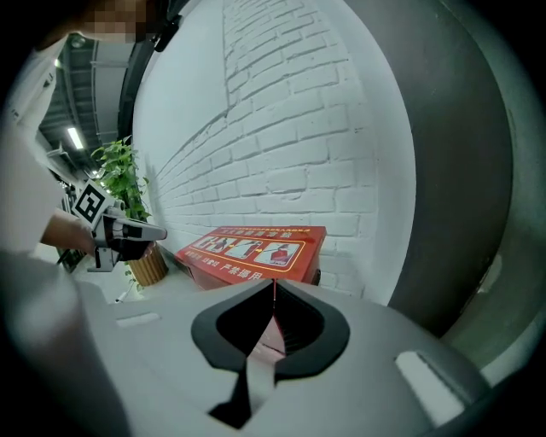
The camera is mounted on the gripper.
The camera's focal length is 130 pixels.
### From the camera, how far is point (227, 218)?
51.8 centimetres.

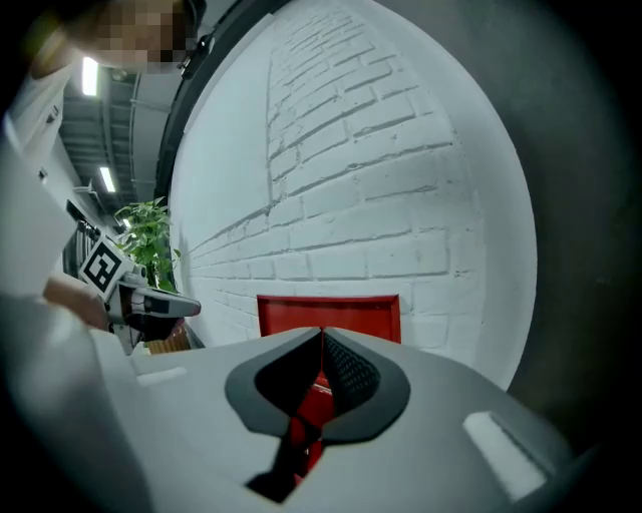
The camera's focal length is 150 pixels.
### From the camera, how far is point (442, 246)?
17.9 centimetres.

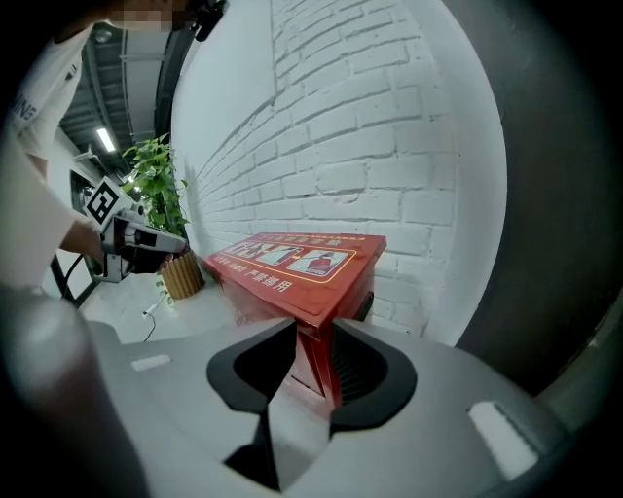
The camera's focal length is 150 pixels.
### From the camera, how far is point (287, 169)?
37.4 centimetres.

